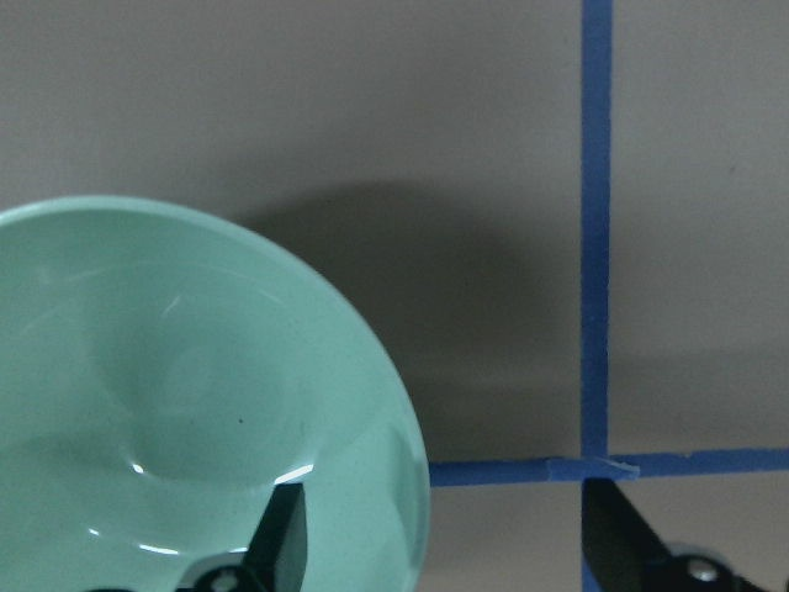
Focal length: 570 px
The lateral move that lines the hand up with the green bowl near [185, 406] is 3.4 in to the left.
The forward offset of the green bowl near [185, 406] from the gripper's fingertips along the approach axis is 1.7 in.
